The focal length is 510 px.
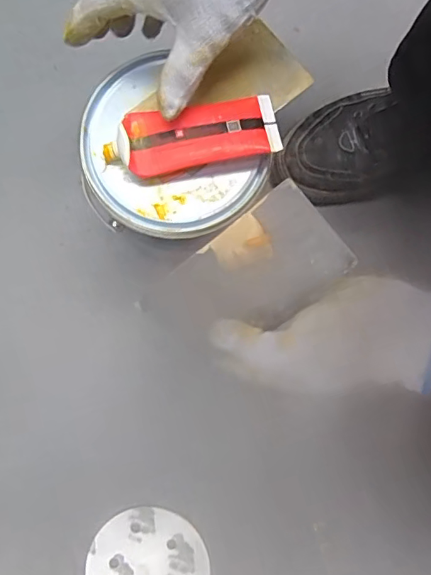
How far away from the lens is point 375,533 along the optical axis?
21.11 inches

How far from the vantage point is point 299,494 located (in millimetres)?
544

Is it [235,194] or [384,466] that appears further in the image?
[384,466]

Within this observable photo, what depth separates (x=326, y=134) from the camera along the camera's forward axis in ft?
1.72

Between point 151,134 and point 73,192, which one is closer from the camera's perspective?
point 151,134

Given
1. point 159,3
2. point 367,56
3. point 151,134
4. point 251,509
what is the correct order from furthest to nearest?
point 367,56
point 251,509
point 151,134
point 159,3

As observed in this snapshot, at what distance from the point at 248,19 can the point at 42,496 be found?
484mm

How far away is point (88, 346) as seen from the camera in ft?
1.77

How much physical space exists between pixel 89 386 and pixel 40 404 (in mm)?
53

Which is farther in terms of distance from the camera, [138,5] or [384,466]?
[384,466]

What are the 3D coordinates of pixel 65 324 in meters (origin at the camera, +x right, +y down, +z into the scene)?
(-0.160, 0.038, 0.541)

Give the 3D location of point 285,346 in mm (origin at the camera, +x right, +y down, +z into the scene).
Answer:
(44, 37, 330)

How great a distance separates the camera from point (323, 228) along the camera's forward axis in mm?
332

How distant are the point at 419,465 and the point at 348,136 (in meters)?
0.34

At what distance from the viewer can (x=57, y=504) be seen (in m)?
0.53

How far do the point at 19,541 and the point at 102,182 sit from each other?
38.1 cm

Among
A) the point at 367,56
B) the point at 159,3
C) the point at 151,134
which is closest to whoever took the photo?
the point at 159,3

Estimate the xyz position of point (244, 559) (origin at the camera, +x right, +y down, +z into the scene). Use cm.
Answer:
(2.8, 26.7, 52.6)

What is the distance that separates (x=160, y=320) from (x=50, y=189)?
0.20 metres

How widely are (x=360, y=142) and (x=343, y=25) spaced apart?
0.19 meters

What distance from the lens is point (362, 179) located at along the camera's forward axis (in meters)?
0.52

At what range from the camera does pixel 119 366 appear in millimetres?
545

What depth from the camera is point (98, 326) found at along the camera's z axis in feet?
1.78
